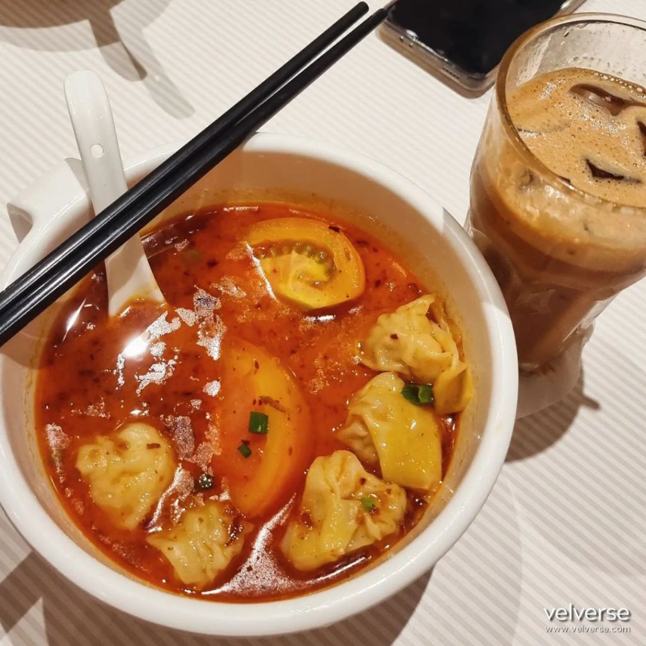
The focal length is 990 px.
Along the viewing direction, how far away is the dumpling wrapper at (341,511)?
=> 38.1 cm
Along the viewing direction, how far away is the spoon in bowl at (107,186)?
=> 39.0 cm
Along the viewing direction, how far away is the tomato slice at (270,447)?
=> 39.9 cm
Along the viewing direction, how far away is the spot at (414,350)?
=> 40.7 cm
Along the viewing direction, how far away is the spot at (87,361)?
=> 41.5 cm
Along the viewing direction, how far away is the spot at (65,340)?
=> 41.7 cm
